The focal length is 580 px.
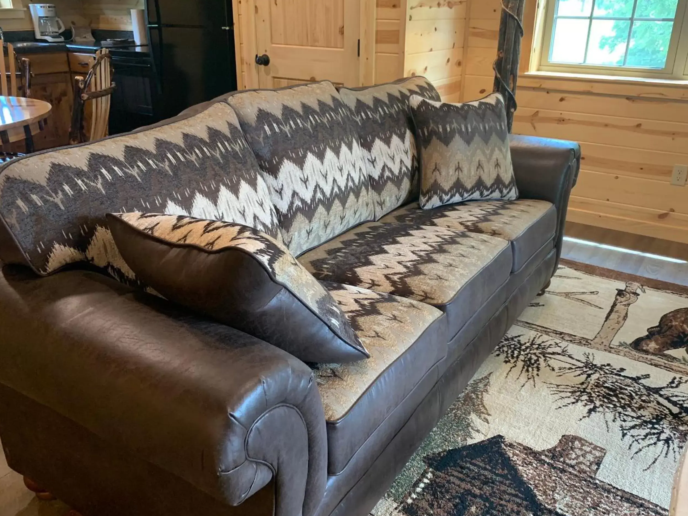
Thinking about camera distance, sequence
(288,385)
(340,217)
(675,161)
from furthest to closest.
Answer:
(675,161), (340,217), (288,385)

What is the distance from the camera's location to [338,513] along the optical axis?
1.24 metres

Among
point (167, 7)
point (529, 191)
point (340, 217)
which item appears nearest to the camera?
point (340, 217)

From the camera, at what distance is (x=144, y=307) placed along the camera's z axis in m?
1.13

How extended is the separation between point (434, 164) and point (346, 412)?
4.81 feet

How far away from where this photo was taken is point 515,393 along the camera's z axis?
6.60 feet

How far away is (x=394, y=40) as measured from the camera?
9.98ft

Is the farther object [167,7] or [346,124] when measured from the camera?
[167,7]

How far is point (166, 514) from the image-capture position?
1.18 metres

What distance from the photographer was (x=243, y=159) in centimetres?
171

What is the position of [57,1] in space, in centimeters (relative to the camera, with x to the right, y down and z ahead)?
(-252, -226, 513)

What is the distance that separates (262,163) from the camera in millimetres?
1818

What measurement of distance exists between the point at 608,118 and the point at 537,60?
0.59m

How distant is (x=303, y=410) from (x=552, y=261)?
192 cm

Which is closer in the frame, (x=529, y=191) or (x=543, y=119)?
(x=529, y=191)

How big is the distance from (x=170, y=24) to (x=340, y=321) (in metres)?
3.44

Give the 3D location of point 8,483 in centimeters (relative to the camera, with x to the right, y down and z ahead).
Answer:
(-93, 63, 163)

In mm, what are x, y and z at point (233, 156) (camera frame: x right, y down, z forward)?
(-318, -295, 1674)

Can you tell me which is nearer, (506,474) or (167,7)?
(506,474)

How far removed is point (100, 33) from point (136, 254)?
15.8 ft

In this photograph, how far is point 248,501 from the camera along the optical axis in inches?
41.0

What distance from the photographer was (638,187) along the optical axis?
342 cm

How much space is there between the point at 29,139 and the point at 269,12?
1580mm
